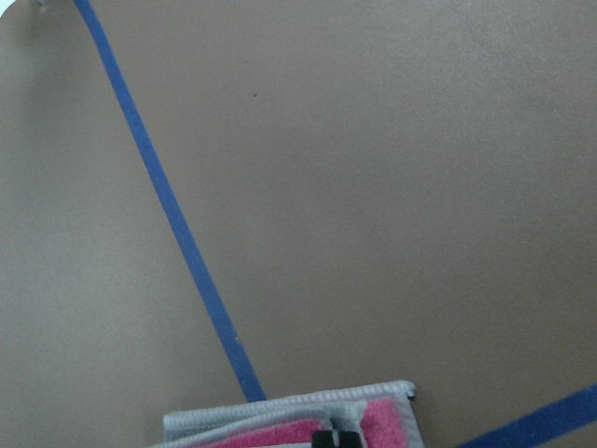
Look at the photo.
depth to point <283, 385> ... 7.7 inches
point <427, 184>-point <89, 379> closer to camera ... point <427, 184>
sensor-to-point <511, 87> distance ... 6.6 inches
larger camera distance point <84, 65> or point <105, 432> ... point <84, 65>
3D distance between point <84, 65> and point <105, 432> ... 9.2 inches
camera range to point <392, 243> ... 7.1 inches
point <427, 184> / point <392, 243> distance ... 1.1 inches
